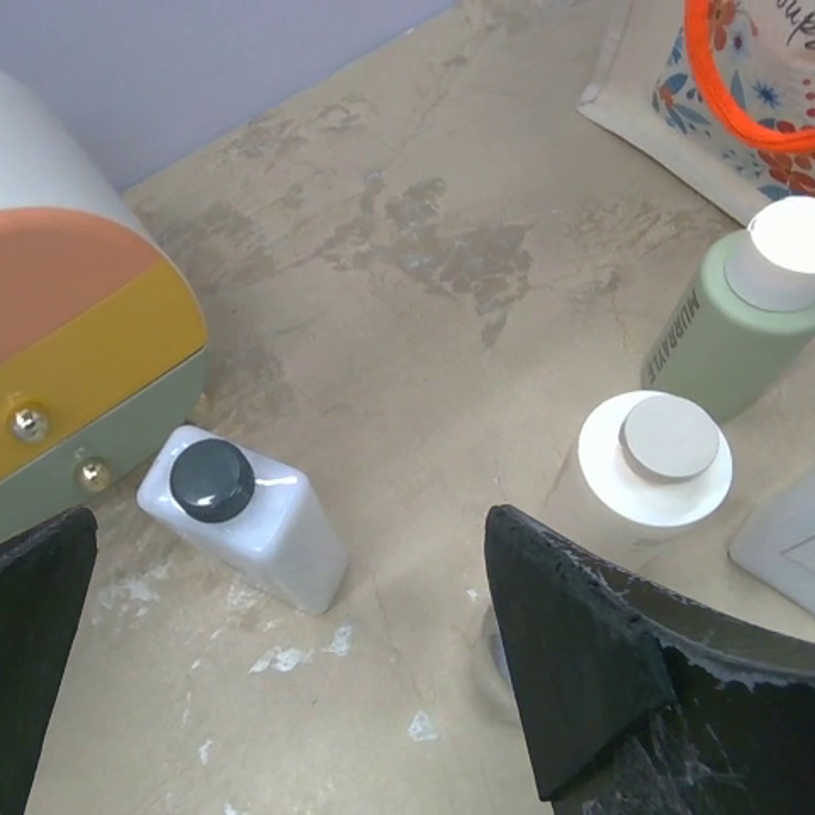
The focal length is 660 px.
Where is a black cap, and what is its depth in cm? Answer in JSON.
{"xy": [211, 479], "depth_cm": 28.3}
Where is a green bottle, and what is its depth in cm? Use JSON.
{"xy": [766, 289], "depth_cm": 32.7}
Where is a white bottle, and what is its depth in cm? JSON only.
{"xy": [646, 474], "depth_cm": 28.8}
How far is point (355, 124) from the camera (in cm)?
61.3
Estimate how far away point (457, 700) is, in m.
0.394
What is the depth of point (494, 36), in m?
0.635
